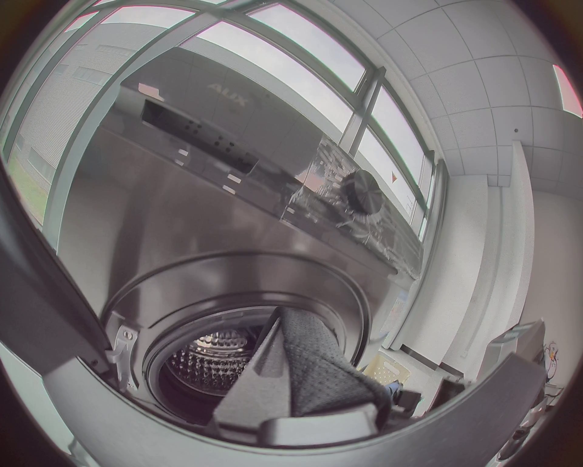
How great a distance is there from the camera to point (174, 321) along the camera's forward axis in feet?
0.420

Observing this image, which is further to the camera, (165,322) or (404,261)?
(404,261)

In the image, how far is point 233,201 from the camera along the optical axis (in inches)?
5.31

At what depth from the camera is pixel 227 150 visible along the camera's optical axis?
0.407 feet

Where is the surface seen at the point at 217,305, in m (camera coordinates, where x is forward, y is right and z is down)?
(0.147, -0.077, 0.076)

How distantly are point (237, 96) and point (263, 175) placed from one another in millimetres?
85

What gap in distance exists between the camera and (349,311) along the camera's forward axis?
0.231 metres

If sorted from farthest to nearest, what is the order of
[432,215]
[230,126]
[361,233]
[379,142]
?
[432,215] > [379,142] > [361,233] > [230,126]

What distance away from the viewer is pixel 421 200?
5.624 feet

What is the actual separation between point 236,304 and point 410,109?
8.453 ft

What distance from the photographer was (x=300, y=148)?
149mm

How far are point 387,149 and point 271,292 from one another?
1744 millimetres

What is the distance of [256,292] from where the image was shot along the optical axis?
6.47 inches

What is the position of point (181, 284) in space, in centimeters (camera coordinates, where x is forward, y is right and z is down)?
(12.9, -10.6, 5.0)

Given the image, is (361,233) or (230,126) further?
(361,233)

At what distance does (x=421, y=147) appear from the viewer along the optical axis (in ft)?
5.484

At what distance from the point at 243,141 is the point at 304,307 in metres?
0.198
